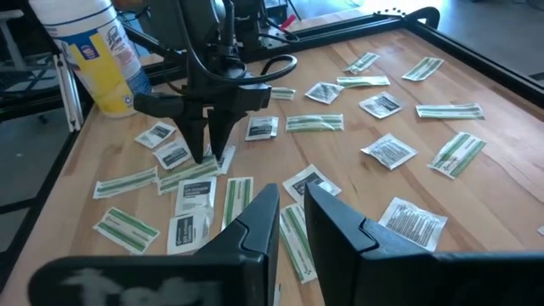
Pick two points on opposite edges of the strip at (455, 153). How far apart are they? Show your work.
Physical size ≈ 3.5 cm
Edges: (446, 144), (467, 164)
Apparent size = √((467 - 446)² + (164 - 144)²) = 29 px
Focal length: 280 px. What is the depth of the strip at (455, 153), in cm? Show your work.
Depth = focal length · physical size / apparent size = 280 · 3.5 / 29 = 33.8 cm
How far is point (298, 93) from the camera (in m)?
0.505
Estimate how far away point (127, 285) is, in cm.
3.3
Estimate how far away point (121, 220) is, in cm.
35.1
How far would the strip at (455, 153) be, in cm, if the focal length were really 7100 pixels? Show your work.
Depth = focal length · physical size / apparent size = 7100 · 3.5 / 29 = 856.9 cm
